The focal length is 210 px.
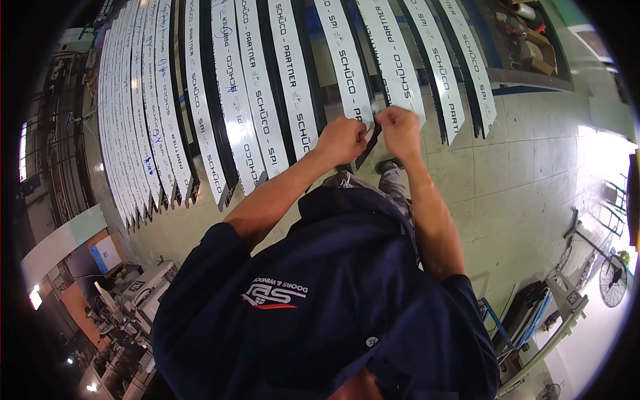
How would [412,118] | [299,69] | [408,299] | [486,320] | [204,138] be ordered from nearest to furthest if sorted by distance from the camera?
1. [408,299]
2. [412,118]
3. [299,69]
4. [204,138]
5. [486,320]

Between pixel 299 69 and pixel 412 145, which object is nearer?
pixel 412 145

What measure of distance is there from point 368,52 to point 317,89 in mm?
170

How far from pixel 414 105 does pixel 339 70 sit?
0.191 m

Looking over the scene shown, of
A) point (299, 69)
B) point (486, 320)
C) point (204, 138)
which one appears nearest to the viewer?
point (299, 69)

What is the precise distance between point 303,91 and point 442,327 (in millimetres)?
509

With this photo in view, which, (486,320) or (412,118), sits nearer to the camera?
(412,118)

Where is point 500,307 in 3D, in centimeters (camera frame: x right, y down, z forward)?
(238.3, 149.8, 180.5)

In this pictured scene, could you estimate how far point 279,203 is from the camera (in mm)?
358

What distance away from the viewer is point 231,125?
0.463 meters

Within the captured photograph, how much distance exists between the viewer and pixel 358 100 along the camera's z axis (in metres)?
0.425

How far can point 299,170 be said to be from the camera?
36.8 centimetres

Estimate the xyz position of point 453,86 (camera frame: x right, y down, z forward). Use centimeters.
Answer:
(30.4, -28.0, 38.1)

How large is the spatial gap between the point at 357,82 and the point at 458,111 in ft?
0.858

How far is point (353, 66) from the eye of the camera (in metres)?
0.398

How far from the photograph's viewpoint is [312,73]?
0.450m

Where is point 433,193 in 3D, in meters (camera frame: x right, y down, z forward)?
(0.190, -0.012, 0.345)

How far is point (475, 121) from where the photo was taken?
435 millimetres

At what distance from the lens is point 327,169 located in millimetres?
371

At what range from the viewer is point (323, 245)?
0.900 ft

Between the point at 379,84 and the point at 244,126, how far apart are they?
1.182 feet

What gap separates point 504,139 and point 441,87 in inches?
52.16
